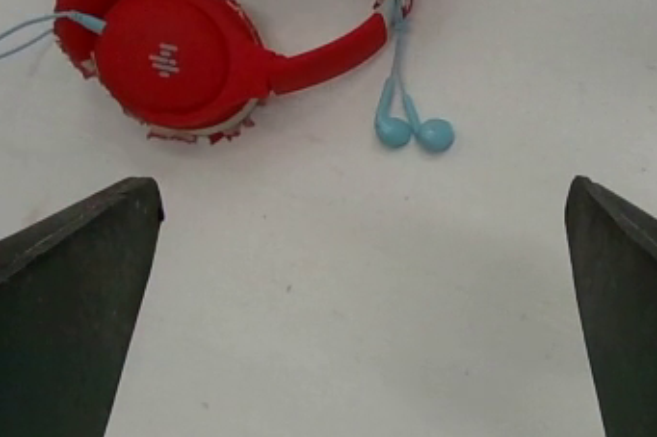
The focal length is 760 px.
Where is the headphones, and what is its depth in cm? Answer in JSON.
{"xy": [145, 18], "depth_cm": 38.0}
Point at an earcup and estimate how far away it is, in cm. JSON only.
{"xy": [183, 58], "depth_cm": 37.6}
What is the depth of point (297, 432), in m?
0.335
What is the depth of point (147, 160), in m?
0.427
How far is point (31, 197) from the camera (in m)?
0.441
